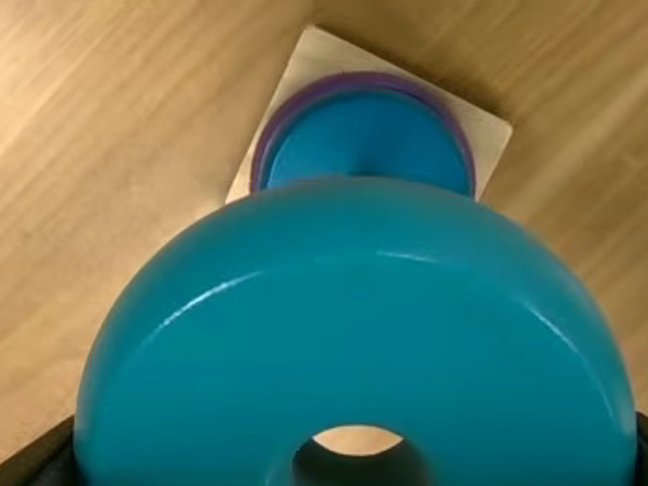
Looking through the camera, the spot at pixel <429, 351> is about 6.8 cm away.
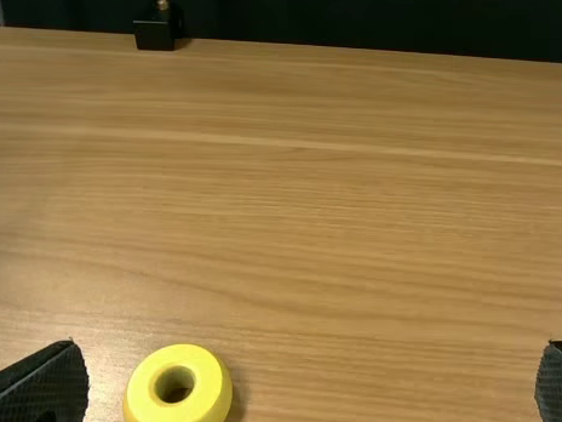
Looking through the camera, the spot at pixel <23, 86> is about 49.6 cm away.
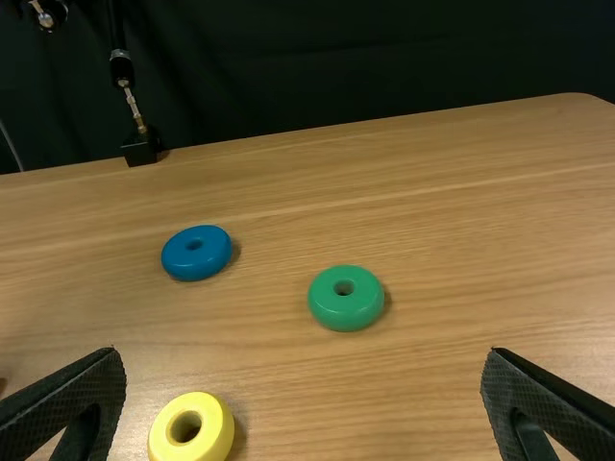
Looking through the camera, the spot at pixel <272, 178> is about 48.4 cm away.
